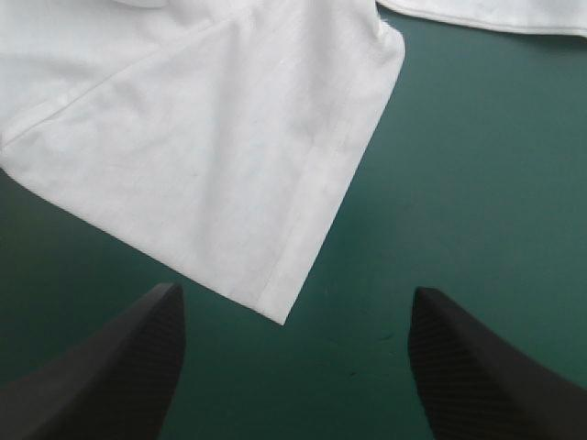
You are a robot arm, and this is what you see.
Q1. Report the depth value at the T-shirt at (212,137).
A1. 27 centimeters

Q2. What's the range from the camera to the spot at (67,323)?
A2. 28 centimeters

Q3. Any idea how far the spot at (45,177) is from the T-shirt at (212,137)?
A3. 11 centimeters

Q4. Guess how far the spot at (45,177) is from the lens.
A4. 28 centimeters

